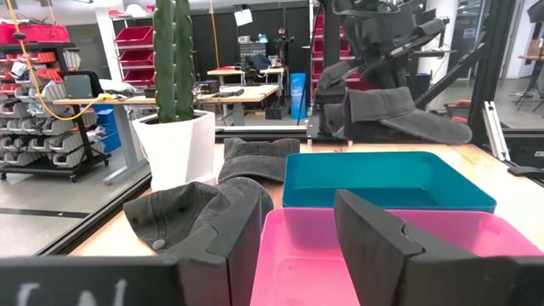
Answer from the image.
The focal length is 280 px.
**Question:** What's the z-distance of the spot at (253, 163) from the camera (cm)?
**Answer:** 55.6

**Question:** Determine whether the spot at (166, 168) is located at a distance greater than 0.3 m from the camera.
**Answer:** yes

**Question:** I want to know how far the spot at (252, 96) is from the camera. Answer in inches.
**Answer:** 78.1

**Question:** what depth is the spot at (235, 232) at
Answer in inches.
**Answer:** 2.7

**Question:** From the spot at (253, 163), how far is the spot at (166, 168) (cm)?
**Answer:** 16.5

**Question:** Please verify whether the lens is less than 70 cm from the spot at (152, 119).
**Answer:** yes

